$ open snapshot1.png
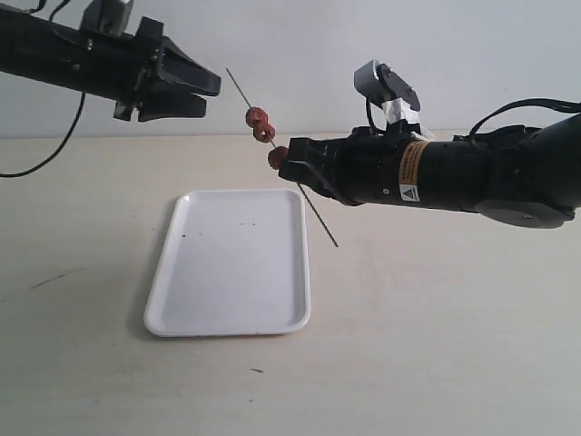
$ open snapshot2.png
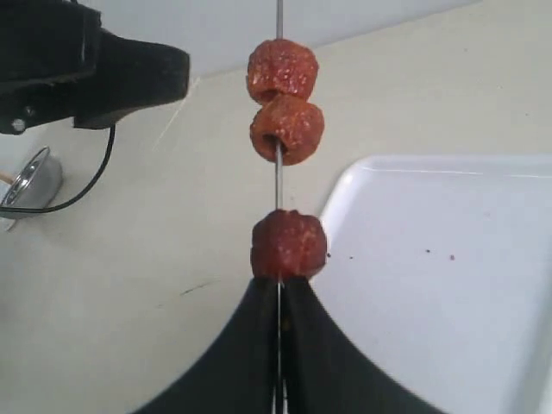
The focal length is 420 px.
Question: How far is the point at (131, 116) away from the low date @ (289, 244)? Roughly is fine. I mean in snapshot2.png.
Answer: 104 cm

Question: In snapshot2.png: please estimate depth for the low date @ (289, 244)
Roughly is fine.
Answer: 11 cm

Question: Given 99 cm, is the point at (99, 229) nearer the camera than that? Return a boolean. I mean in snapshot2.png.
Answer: True

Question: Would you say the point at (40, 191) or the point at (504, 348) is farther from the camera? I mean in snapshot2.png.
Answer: The point at (40, 191)

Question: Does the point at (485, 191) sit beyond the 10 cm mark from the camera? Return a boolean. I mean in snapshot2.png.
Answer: True

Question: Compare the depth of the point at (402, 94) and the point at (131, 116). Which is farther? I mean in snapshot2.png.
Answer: The point at (131, 116)

